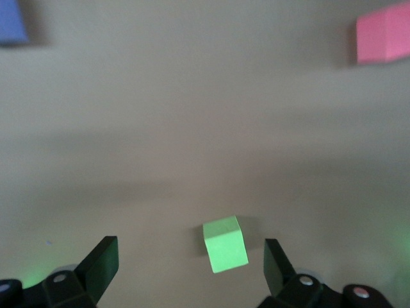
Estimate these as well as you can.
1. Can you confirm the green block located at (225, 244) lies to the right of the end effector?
Yes
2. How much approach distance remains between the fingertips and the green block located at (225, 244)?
Around 8.6 in
